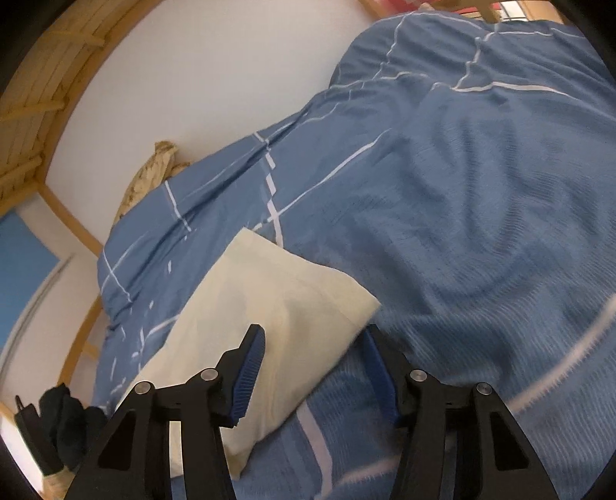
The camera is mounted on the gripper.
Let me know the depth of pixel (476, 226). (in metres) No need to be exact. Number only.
0.11
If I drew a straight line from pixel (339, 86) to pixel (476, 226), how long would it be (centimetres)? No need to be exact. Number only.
74
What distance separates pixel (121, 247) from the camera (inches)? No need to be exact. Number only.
23
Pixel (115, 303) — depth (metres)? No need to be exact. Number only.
0.63
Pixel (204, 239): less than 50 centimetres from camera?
yep
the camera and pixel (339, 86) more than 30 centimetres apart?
yep
